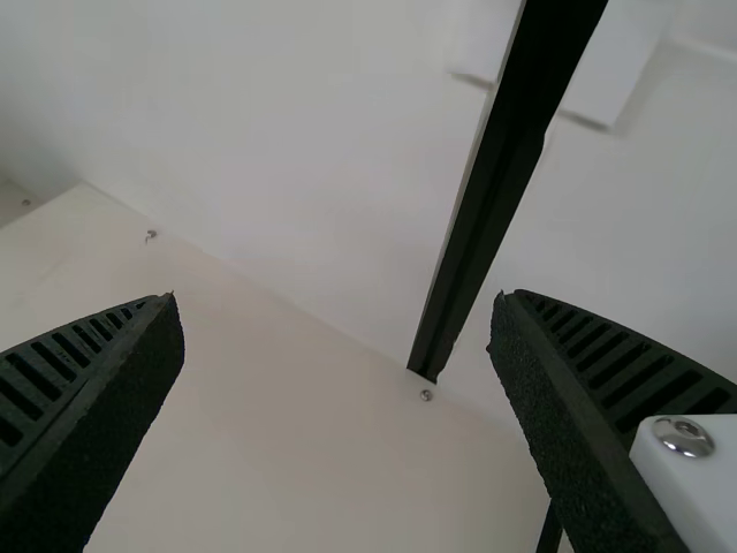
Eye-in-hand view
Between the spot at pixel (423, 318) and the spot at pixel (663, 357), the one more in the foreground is the spot at pixel (663, 357).
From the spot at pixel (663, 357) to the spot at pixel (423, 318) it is 38.3 cm.
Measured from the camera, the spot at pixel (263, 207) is 49.0 cm away.
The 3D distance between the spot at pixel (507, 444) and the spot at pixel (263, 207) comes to 37.0 cm.
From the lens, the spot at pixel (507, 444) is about 49.2 cm away.
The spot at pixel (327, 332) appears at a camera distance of 56.3 cm.
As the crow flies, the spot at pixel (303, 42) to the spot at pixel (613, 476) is 34.4 cm.
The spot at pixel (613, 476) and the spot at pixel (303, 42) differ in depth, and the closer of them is the spot at pixel (613, 476).
